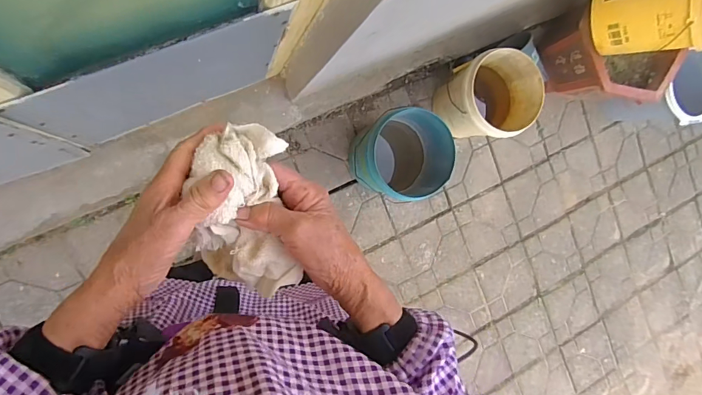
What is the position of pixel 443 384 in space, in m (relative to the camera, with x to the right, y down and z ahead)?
(0.079, 0.160, 0.354)

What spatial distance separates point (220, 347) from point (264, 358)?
39 millimetres

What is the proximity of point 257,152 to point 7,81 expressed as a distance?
437mm

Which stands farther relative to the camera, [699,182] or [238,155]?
[699,182]

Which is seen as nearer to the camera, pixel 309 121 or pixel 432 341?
pixel 432 341

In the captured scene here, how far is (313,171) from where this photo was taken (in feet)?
4.383

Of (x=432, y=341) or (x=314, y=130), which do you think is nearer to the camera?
(x=432, y=341)

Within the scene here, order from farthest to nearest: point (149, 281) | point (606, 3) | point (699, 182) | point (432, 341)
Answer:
point (699, 182) > point (606, 3) > point (432, 341) > point (149, 281)

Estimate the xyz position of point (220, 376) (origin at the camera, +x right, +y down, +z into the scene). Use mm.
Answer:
(-86, 117, 261)

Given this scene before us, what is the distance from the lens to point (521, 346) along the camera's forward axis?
1639 millimetres

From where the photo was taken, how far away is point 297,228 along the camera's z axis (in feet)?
1.095

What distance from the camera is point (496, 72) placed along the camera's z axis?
1.383 metres

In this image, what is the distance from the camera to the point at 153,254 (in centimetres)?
29.9

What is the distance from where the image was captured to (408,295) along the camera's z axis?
1452 millimetres

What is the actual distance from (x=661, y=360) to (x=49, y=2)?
2.411 meters

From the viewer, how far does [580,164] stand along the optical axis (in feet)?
5.536

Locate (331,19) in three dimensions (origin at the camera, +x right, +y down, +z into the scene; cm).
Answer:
(-3.6, -32.5, 73.7)

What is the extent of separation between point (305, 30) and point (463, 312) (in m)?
1.153

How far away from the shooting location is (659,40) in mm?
1133

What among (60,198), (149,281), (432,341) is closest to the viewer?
(149,281)

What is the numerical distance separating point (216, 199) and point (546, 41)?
1.739 metres

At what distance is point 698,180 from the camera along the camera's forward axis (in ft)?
6.279

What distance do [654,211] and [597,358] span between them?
68.0 centimetres
